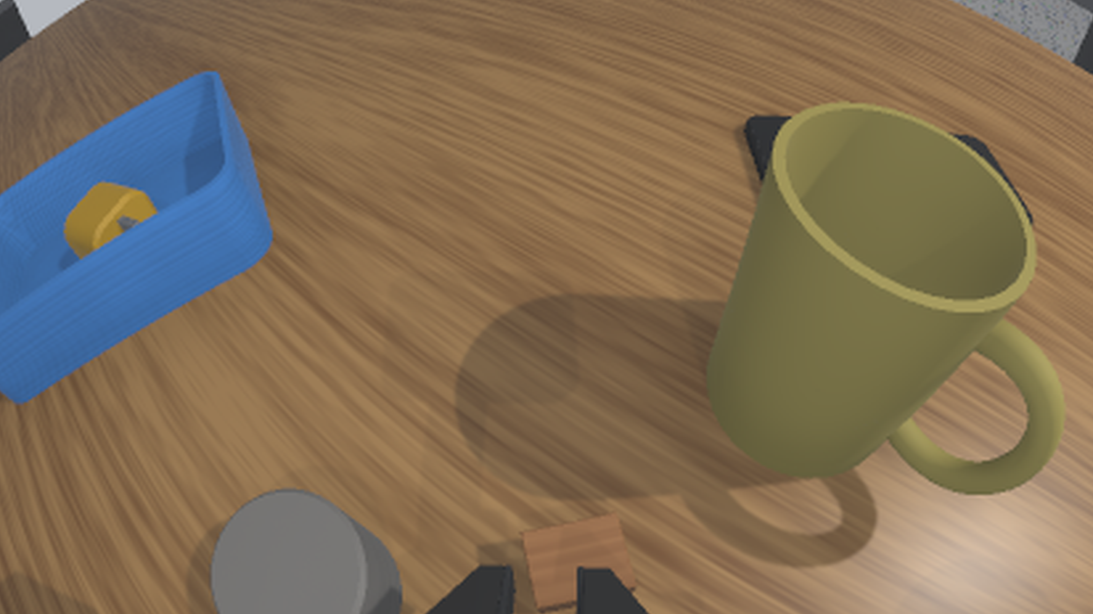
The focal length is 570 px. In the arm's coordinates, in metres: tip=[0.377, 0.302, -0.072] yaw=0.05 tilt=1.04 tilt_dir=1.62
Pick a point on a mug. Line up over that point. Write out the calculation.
Mug: at (866, 334)
Spot straight below the gripper: (551, 591)
Gap right in the image ≈ 0.066 m
Gap up in the image ≈ 0.040 m
Image right, in the arm's axes = (cos(yaw), sin(yaw)) = (cos(0.05), sin(0.05)) = (0.999, 0.050)
Image up, in the arm's axes = (-sin(yaw), cos(yaw)) = (-0.050, 0.999)
Move = gap right · image right + gap up · image up = 0.066 · (0.999, 0.050) + 0.040 · (-0.050, 0.999) = (0.064, 0.043) m
New position = tip + move = (0.377, 0.302) + (0.064, 0.043) = (0.441, 0.345) m
Length of the move = √(0.064² + 0.043²) = 0.077 m
Lined up before the move (within 0.02 m)? 0.077 ≥ 0.02, so no
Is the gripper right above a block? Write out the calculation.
Block: at (570, 551)
Spot straight below the gripper: (551, 591)
Gap right in the image ≈ 0.005 m
Gap up in the image ≈ 0.012 m
Image right, in the arm's axes = (cos(yaw), sin(yaw)) = (cos(0.05), sin(0.05)) = (0.999, 0.050)
Image up, in the arm's axes = (-sin(yaw), cos(yaw)) = (-0.050, 0.999)
Move = gap right · image right + gap up · image up = 0.005 · (0.999, 0.050) + 0.012 · (-0.050, 0.999) = (0.004, 0.012) m
New position = tip + move = (0.377, 0.302) + (0.004, 0.012) = (0.381, 0.314) m
Length of the move = √(0.004² + 0.012²) = 0.013 m
Lined up (within 0.02 m)? 0.013 < 0.02, so yes
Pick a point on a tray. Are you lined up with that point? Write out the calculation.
Tray: at (128, 268)
Spot straight below the gripper: (551, 591)
Gap right in the image ≈ -0.178 m
Gap up in the image ≈ 0.096 m
Image right, in the arm's axes = (cos(yaw), sin(yaw)) = (cos(0.05), sin(0.05)) = (0.999, 0.050)
Image up, in the arm's axes = (-sin(yaw), cos(yaw)) = (-0.050, 0.999)
Move = gap right · image right + gap up · image up = -0.178 · (0.999, 0.050) + 0.096 · (-0.050, 0.999) = (-0.183, 0.087) m
New position = tip + move = (0.377, 0.302) + (-0.183, 0.087) = (0.194, 0.389) m
Length of the move = √((-0.183)² + 0.087²) = 0.203 m
Lined up (within 0.02 m)? 0.203 ≥ 0.02, so no
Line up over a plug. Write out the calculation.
Plug: at (104, 215)
Spot straight below the gripper: (551, 591)
Gap right in the image ≈ -0.213 m
Gap up in the image ≈ 0.125 m
Image right, in the arm's axes = (cos(yaw), sin(yaw)) = (cos(0.05), sin(0.05)) = (0.999, 0.050)
Image up, in the arm's axes = (-sin(yaw), cos(yaw)) = (-0.050, 0.999)
Move = gap right · image right + gap up · image up = -0.213 · (0.999, 0.050) + 0.125 · (-0.050, 0.999) = (-0.219, 0.114) m
New position = tip + move = (0.377, 0.302) + (-0.219, 0.114) = (0.158, 0.416) m
Length of the move = √((-0.219)² + 0.114²) = 0.247 m
Lined up before the move (within 0.02 m)? 0.247 ≥ 0.02, so no
